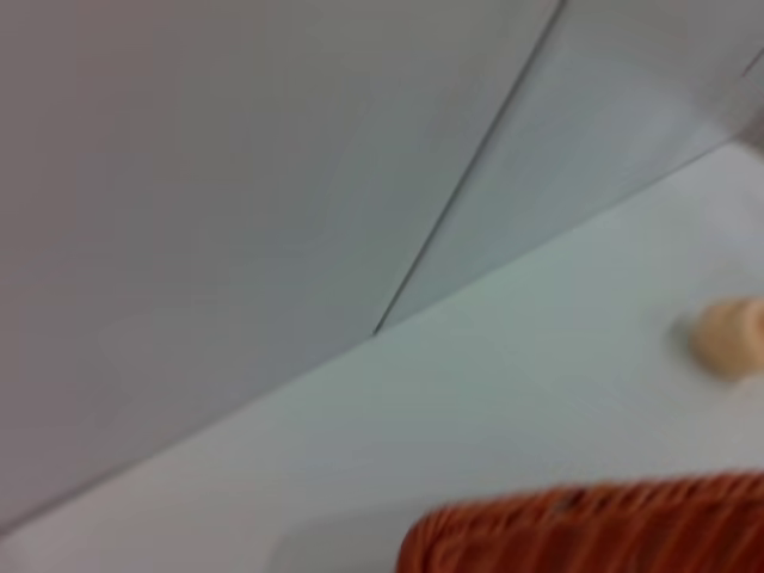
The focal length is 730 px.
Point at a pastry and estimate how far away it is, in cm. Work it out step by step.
Pixel: (728, 338)
Edge pixels: (727, 301), (727, 379)
Size in pixels = 379 − 301 = 78 px
Physical size ≈ 5.6 cm
Distance = focal length × physical size / size in pixels = 730 × 5.6 / 78 = 52.4 cm
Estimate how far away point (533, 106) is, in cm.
36.4
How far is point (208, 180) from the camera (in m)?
0.233
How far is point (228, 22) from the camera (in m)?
0.193
